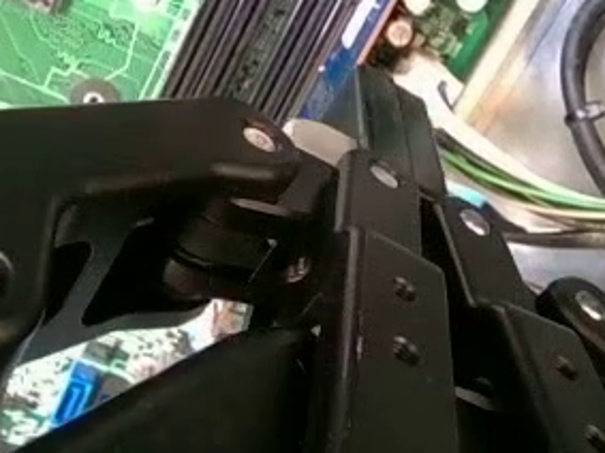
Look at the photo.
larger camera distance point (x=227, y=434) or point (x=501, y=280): point (x=501, y=280)
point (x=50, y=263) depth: 7.7 centimeters
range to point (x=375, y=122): 14.2 centimeters
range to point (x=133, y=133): 9.9 centimeters
